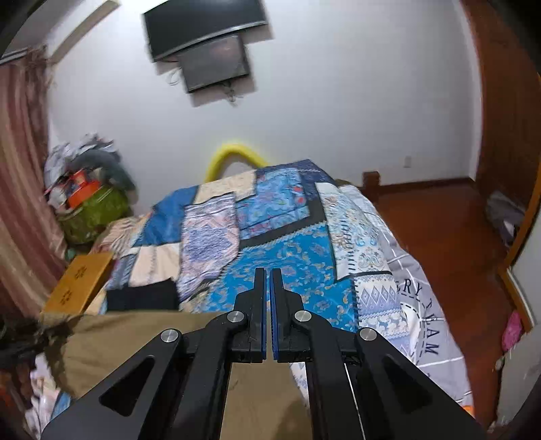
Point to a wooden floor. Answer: <440, 237>
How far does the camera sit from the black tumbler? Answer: The camera can't see the black tumbler from here.
